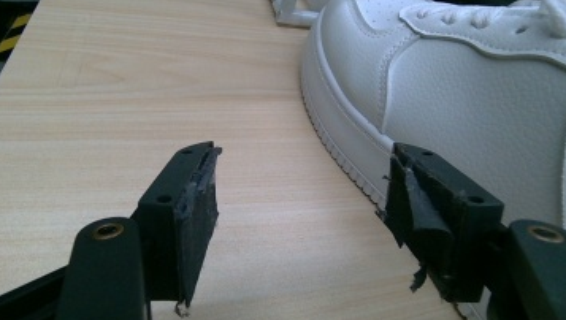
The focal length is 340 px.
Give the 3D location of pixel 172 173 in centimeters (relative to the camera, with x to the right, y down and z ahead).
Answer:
(-2.7, 0.3, 8.1)

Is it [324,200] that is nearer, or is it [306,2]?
[324,200]

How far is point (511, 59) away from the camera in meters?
0.115

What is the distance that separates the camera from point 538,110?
0.347 ft

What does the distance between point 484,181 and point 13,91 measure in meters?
0.211

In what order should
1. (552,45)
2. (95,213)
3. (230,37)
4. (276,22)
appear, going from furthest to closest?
1. (276,22)
2. (230,37)
3. (95,213)
4. (552,45)

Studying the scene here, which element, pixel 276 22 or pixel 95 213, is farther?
pixel 276 22

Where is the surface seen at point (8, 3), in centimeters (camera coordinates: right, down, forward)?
(-98.1, -55.9, 117.3)

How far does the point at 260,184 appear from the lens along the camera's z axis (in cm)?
15.8

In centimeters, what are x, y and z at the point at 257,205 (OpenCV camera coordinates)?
(-1.1, 1.9, 14.9)

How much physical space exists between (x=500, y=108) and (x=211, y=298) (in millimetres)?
116

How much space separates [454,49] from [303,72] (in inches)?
3.89

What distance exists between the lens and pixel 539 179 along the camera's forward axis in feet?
0.342

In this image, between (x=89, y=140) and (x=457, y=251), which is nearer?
(x=457, y=251)

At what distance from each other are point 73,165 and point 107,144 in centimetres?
1.7

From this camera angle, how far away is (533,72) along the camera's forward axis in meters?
0.108

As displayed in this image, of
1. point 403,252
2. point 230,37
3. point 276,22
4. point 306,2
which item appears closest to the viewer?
point 403,252

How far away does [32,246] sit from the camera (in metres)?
0.115

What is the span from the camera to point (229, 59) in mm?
226

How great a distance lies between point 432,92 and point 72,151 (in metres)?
0.153

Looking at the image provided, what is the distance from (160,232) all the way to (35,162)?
4.12 inches

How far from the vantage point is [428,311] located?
0.133 m

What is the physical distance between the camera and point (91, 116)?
0.535 ft
